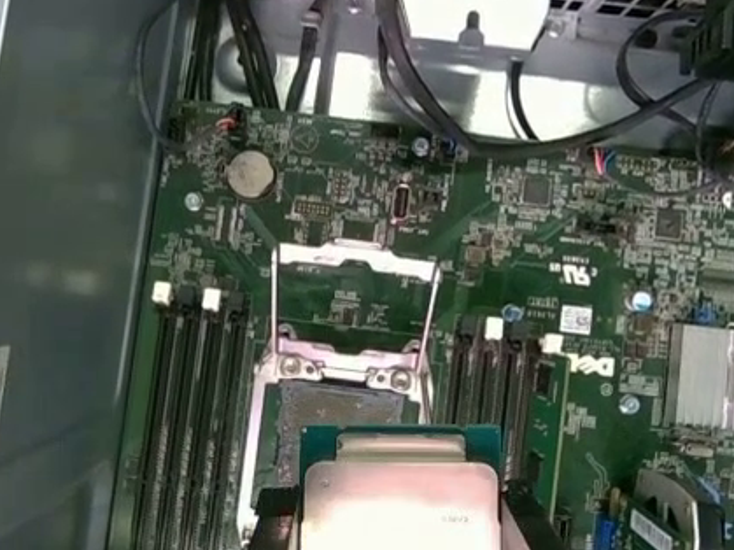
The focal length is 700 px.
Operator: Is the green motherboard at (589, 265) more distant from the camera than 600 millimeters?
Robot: Nope
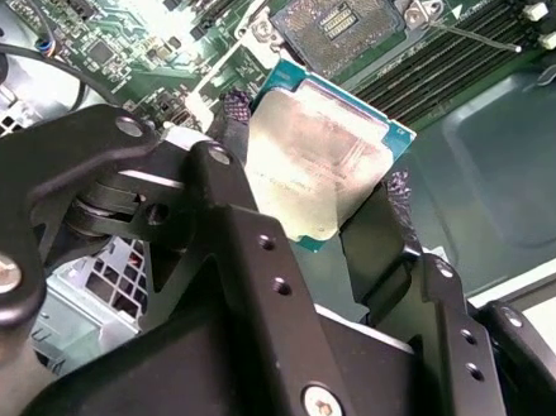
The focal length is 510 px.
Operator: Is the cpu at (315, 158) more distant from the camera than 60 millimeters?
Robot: Yep
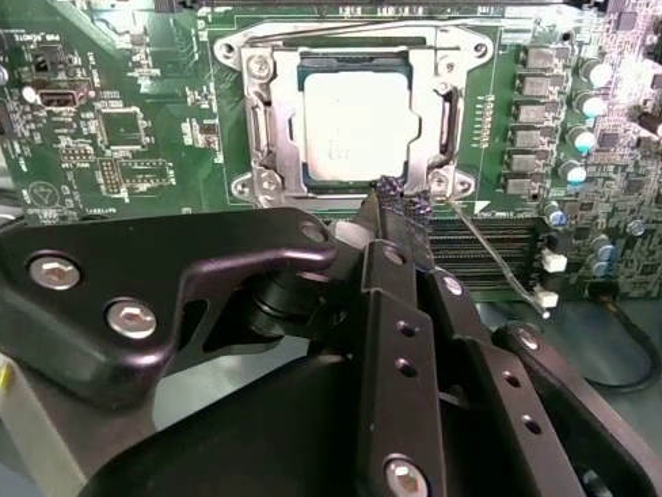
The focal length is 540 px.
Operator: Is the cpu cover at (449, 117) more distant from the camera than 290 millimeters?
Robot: Nope
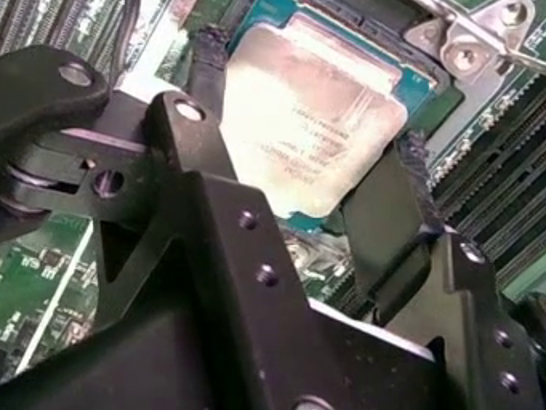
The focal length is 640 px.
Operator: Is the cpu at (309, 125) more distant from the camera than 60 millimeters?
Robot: Yep
